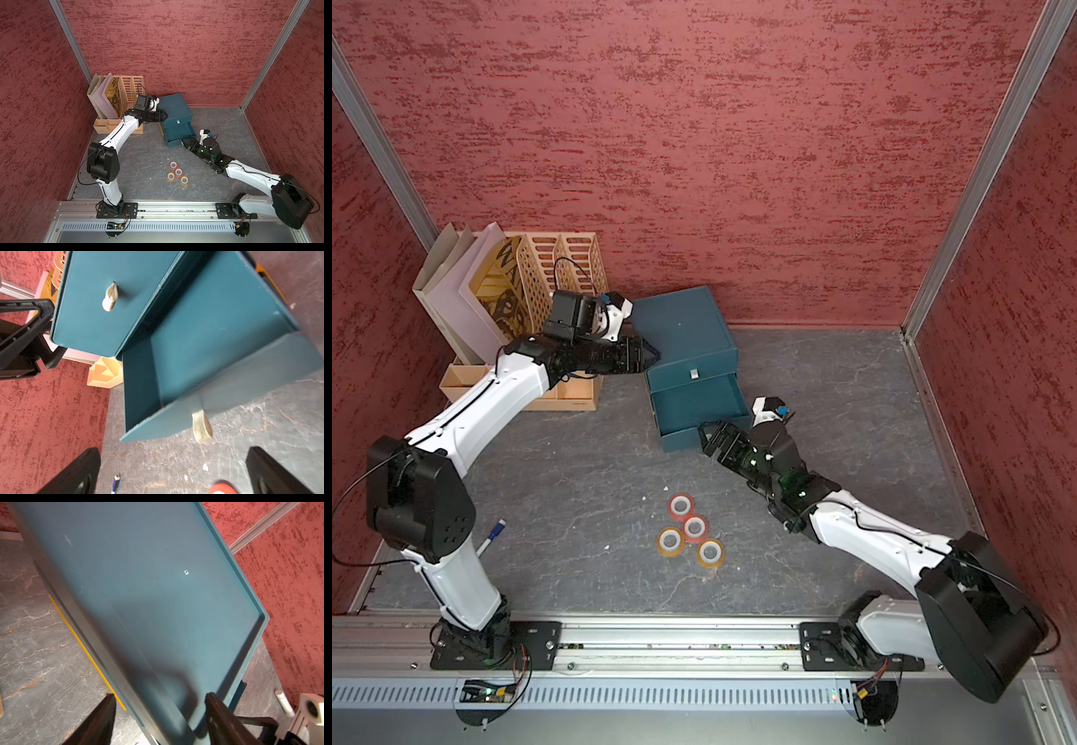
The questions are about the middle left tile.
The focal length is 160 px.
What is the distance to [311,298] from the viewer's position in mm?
172

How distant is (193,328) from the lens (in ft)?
0.659

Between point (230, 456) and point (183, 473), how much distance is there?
0.101 m

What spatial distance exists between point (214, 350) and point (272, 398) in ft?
0.307

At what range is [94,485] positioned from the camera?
98 mm

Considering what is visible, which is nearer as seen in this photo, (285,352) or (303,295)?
(285,352)

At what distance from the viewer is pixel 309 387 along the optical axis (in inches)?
6.38

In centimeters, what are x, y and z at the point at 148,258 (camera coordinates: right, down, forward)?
(-1.2, -8.9, 13.1)

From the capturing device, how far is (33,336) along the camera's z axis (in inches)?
6.92

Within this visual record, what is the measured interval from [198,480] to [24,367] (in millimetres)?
284

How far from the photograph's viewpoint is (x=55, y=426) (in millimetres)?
624

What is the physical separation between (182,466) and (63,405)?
0.556m

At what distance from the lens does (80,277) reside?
0.137 metres

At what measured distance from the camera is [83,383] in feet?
2.323

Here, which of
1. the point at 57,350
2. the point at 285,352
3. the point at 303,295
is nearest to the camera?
the point at 285,352

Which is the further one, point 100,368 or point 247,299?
point 100,368

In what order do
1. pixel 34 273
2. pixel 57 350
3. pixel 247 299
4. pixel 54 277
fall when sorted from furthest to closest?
pixel 34 273 → pixel 54 277 → pixel 57 350 → pixel 247 299

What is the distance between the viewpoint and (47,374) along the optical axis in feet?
2.099

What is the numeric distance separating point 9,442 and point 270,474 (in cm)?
73.5

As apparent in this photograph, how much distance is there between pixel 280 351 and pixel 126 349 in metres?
0.199

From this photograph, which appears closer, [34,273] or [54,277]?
[54,277]

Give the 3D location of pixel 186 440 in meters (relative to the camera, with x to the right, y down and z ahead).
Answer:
(0.045, 0.114, 0.291)

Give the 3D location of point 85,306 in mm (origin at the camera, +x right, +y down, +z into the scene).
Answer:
(-74, -60, 159)
